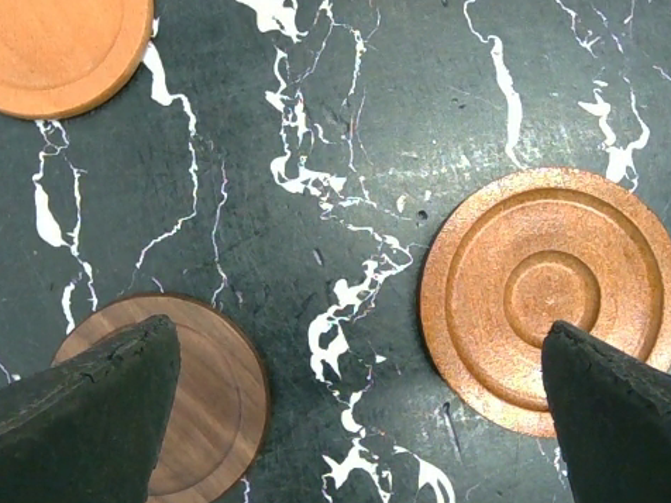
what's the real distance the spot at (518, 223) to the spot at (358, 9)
11.2 centimetres
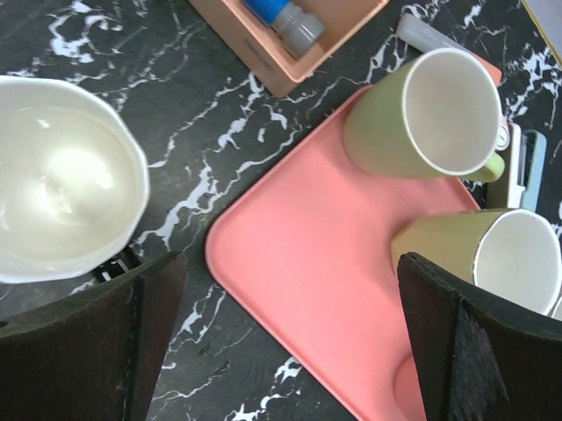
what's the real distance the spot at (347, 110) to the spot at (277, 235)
12.1 centimetres
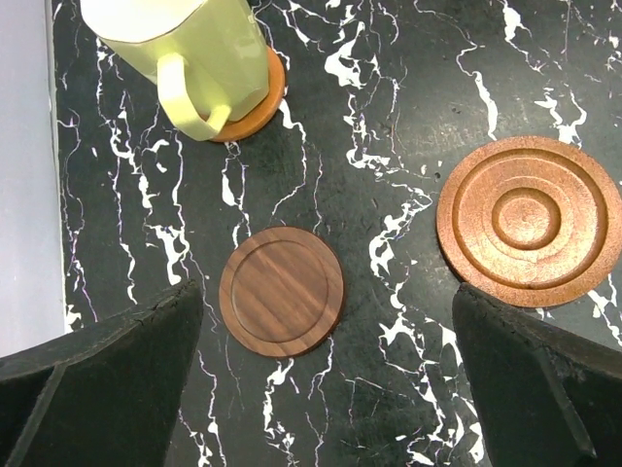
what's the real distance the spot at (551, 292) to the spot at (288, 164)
19.5 centimetres
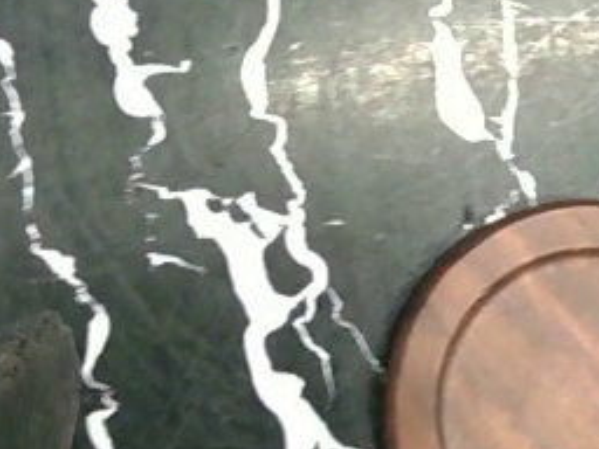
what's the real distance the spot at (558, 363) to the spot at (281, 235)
6.7 centimetres
